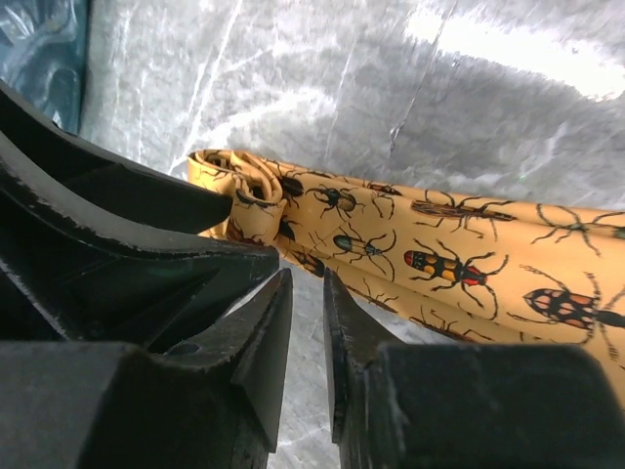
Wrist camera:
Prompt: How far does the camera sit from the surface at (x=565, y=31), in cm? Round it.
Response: 11 cm

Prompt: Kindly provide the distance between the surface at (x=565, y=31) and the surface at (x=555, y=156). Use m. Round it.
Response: 0.04 m

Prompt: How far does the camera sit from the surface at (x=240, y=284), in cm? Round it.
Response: 16 cm

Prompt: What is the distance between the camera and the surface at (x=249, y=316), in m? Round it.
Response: 0.10 m

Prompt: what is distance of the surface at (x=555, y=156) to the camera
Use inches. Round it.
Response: 5 in

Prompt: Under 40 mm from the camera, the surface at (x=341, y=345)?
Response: no

